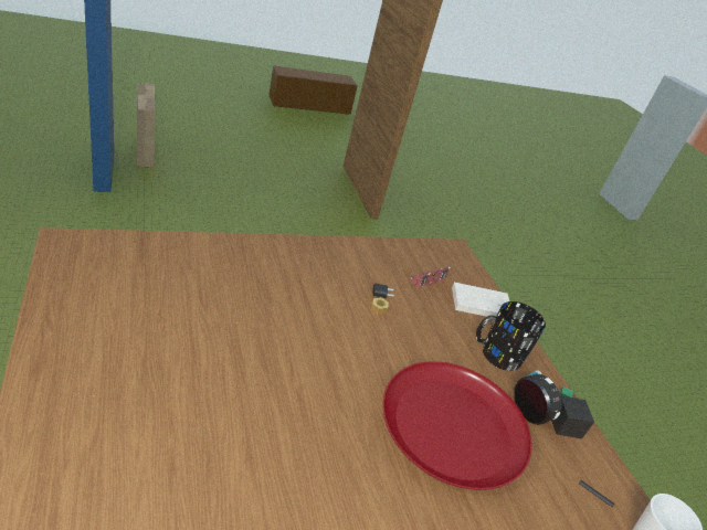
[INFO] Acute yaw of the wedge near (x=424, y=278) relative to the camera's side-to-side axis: 36°
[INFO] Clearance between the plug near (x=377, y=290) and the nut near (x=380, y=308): 1.8 centimetres
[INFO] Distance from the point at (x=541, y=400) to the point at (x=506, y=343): 13.6 centimetres
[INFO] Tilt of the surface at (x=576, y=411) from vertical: 90°
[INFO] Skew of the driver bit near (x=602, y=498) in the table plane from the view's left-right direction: 38°
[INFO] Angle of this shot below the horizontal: 35°
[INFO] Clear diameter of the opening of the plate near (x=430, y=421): 25.3 centimetres
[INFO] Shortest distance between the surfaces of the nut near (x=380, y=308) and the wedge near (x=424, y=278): 12.0 centimetres
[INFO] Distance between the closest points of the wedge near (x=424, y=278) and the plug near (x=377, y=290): 7.2 centimetres
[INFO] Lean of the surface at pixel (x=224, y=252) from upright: 90°
